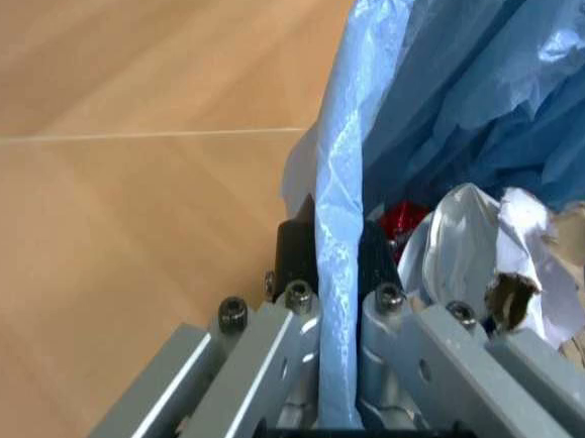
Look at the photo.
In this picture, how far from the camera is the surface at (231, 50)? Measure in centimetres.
I'd say 63.3 cm.
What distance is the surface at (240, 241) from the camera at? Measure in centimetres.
Estimated at 47.6 cm.
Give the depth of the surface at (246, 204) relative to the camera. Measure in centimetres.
Approximately 50.2 cm.
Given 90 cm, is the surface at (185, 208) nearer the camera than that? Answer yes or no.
Yes.
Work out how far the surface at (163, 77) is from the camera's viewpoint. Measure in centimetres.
Somewhere near 58.5 cm.
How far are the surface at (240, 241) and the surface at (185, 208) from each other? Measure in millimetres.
approx 92 mm
